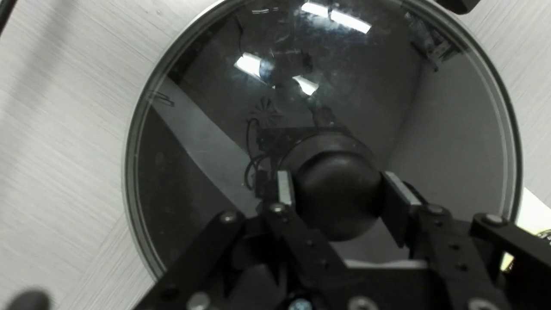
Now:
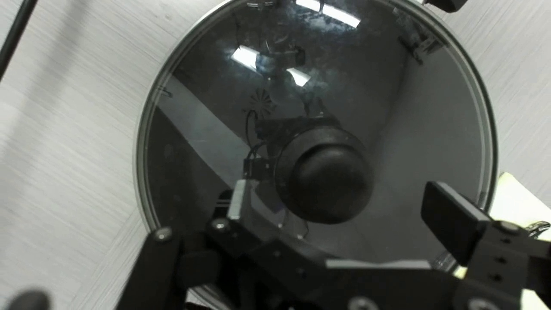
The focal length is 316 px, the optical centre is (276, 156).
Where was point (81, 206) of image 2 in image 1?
[66, 210]
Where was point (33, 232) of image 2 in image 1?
[15, 238]
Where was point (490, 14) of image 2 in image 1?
[496, 12]
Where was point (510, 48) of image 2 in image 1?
[517, 48]
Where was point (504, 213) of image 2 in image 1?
hidden
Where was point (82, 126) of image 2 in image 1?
[68, 127]
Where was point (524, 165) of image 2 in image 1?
[531, 170]
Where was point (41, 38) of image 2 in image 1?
[26, 33]
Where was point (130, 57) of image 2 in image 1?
[119, 54]
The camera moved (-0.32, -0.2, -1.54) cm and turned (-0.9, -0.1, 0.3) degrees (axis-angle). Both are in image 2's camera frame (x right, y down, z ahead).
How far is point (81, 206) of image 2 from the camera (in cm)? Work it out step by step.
Same point in image 1: (66, 210)
Lens distortion: small
With the camera's turn undone = (66, 210) rotated by (0.9, 0.1, -0.3) degrees = (68, 206)
Disparity in x = 68 − 81 = -13 px
Pixels from centre = 68 − 276 = -208 px
Depth = (focal length × move right − pixels from centre × move ahead) ÷ disparity = (316 × (-0.32) − (-208) × (-1.54)) ÷ (-13) = (-101.12 − 320.32) ÷ (-13) = -421.44 ÷ (-13) = 32.4 cm
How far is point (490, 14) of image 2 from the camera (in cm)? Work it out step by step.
Same point in image 1: (496, 12)
Lens distortion: small
With the camera's turn undone = (496, 12) rotated by (0.9, 0.1, -0.3) degrees = (498, 5)
Disparity in y = 5 − 14 = -9 px, too small to triangulate
Estimated depth ≈ 31.3 cm
